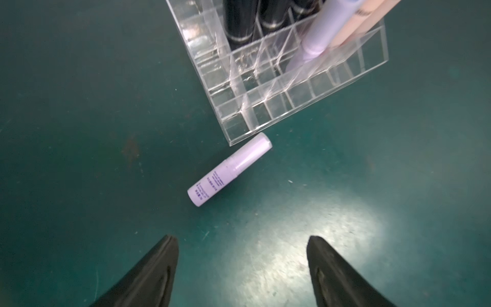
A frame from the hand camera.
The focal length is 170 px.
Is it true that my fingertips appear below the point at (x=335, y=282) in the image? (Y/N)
N.

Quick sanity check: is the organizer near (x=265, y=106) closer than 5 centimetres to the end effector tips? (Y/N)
N

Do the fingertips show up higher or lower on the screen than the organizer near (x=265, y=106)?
Lower.

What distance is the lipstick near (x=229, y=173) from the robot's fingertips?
Roughly 6.0 centimetres.

